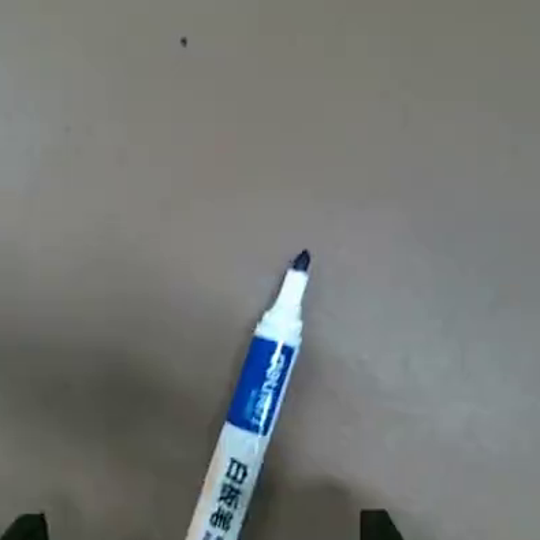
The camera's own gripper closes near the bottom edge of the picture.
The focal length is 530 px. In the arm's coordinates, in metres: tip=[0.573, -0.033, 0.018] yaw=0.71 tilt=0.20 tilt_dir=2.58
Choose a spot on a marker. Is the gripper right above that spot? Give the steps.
Marker: at (238, 458)
Where the gripper would land: (209, 515)
Error right in the picture ≈ 0.008 m
Error up in the picture ≈ 0.017 m
Picture right, in the arm's axes = (cos(yaw), sin(yaw)) = (cos(0.71), sin(0.71)) = (0.758, 0.652)
Picture up, in the arm's axes = (-sin(yaw), cos(yaw)) = (-0.652, 0.758)
Move = error right × picture right + error up × picture up = 0.008 × (0.758, 0.652) + 0.017 × (-0.652, 0.758) = (-0.005, 0.018) m
Goal = tip + move = (0.573, -0.033) + (-0.005, 0.018) = (0.568, -0.015) m
Length of the move = √((-0.005)² + 0.018²) = 0.019 m
Lined up (within 0.02 m)? 0.019 < 0.02, so yes
